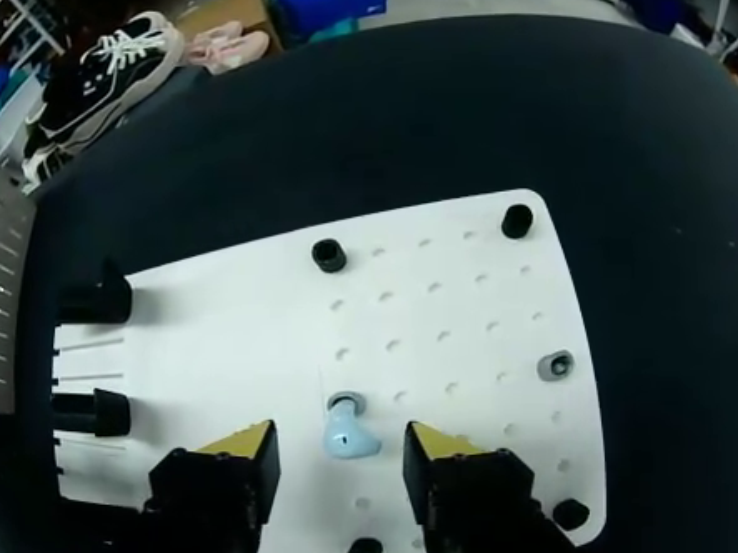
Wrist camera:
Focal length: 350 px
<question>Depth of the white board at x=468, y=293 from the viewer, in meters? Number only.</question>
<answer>0.137</answer>
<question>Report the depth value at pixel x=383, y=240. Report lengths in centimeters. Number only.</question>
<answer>15.0</answer>
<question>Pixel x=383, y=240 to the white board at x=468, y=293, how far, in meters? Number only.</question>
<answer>0.042</answer>
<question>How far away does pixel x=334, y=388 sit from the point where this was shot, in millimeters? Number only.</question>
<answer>131</answer>
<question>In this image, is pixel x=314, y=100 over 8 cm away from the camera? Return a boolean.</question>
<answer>true</answer>
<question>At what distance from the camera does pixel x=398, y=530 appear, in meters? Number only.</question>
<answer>0.108</answer>
